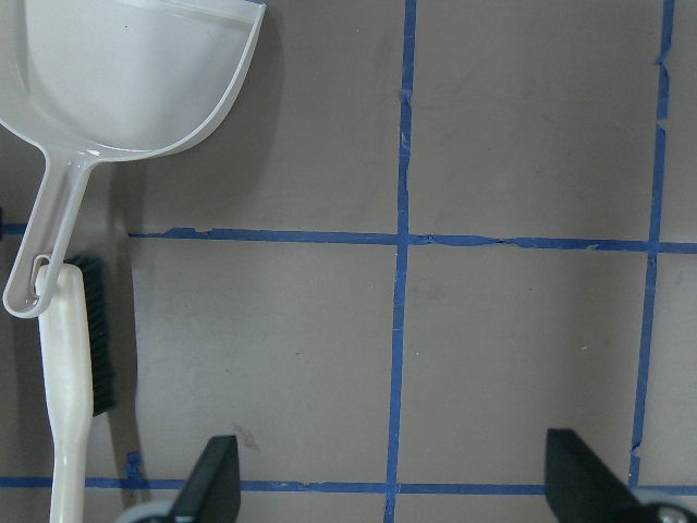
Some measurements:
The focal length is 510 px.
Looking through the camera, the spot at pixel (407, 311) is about 0.466m away.
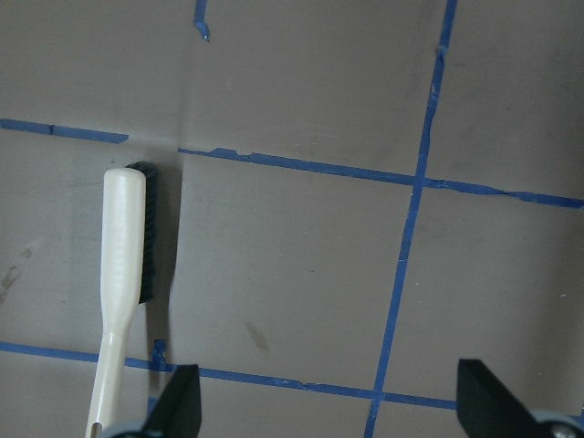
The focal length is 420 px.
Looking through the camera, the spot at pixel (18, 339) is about 0.457m away.
